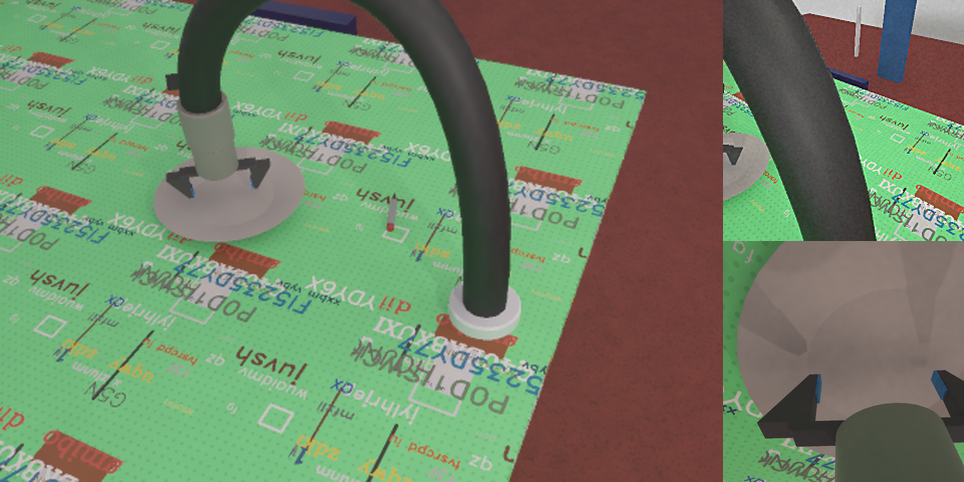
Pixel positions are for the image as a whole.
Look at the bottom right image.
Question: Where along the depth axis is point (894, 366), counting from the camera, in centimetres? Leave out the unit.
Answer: 16.4

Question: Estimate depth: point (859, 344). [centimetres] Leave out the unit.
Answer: 15.3

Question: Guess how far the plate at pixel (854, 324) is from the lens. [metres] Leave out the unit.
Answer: 0.144

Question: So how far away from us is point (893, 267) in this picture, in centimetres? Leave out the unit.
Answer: 11.9

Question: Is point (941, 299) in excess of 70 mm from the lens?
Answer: yes

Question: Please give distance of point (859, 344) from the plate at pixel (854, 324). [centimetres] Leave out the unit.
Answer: 1.7

